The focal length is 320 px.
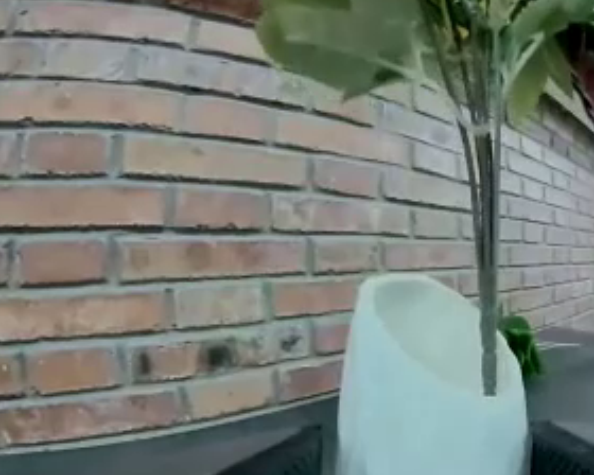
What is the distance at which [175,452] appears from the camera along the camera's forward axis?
0.340 meters

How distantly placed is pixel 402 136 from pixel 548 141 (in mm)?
561

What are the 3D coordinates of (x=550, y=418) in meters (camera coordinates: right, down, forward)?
(0.295, 0.230, 0.269)

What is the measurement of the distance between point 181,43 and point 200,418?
476 millimetres

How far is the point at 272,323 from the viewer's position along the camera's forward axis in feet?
1.451

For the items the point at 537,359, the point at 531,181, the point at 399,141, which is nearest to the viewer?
the point at 537,359

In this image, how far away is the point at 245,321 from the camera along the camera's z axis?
43.1cm

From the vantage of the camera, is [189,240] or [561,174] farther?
[561,174]

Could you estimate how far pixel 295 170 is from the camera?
0.467 meters

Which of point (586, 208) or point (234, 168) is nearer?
point (234, 168)

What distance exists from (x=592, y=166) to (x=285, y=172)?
1.151 metres

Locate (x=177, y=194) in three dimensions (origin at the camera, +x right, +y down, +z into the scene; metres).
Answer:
(-0.146, -0.053, 0.416)

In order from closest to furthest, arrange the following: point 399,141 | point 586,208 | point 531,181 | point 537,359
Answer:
point 537,359 → point 399,141 → point 531,181 → point 586,208

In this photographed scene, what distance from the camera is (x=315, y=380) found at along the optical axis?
45.3cm

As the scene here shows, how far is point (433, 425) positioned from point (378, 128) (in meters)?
0.516

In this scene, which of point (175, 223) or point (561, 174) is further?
point (561, 174)

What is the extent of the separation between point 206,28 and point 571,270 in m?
1.091

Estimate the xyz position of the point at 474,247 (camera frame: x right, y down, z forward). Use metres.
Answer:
(0.353, 0.014, 0.582)

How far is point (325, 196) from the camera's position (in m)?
0.483

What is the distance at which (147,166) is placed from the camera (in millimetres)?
406

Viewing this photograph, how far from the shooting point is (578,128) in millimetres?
795

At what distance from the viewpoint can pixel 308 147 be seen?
0.477m

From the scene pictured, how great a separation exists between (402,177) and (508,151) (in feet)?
1.146
